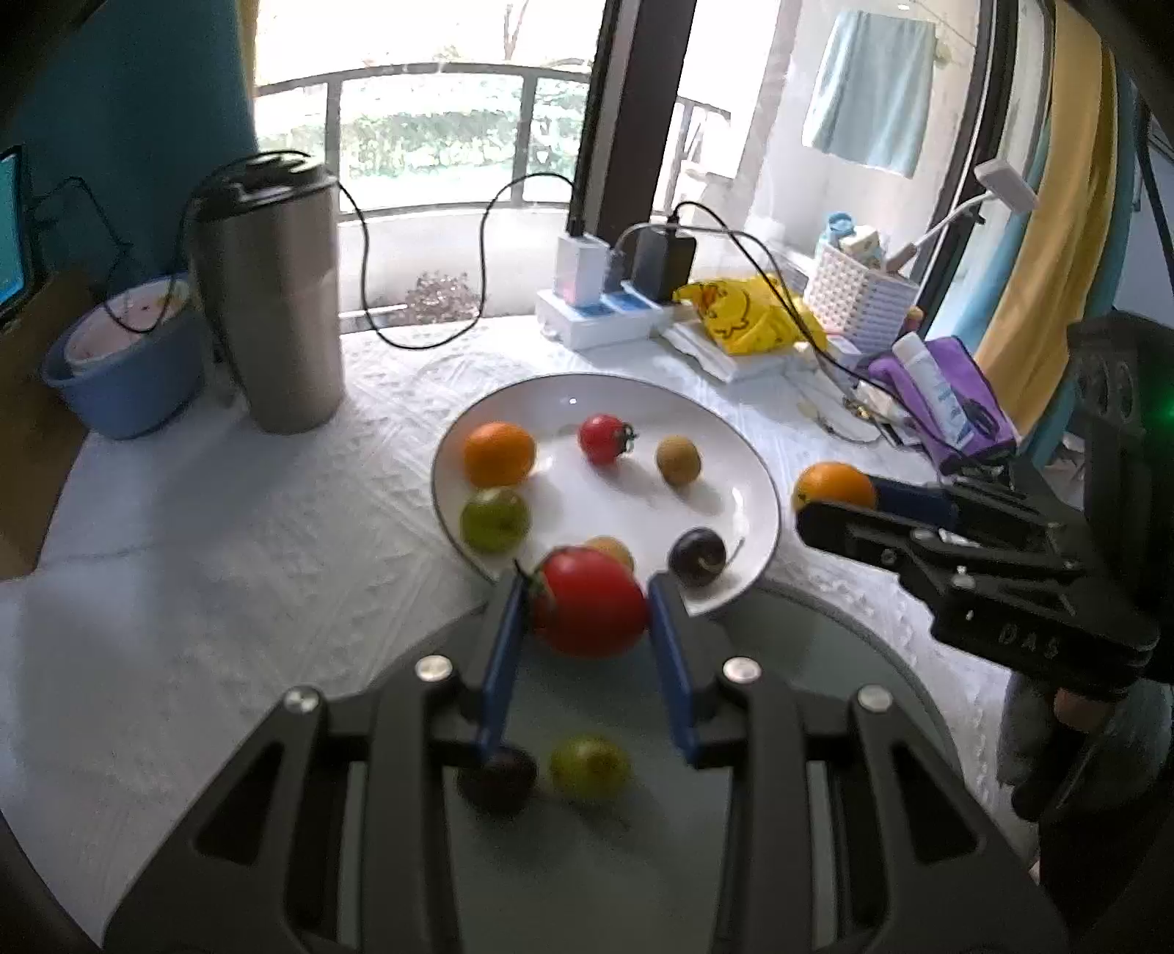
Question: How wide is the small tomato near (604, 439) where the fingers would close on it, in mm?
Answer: 29 mm

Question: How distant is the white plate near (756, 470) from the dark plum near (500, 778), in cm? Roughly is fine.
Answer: 20 cm

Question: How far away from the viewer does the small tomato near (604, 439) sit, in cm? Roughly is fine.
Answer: 24 cm

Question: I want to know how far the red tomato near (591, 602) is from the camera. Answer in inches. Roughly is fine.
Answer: 4 in

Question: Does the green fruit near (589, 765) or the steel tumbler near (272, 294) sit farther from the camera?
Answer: The steel tumbler

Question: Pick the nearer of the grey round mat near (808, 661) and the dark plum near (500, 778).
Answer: The dark plum

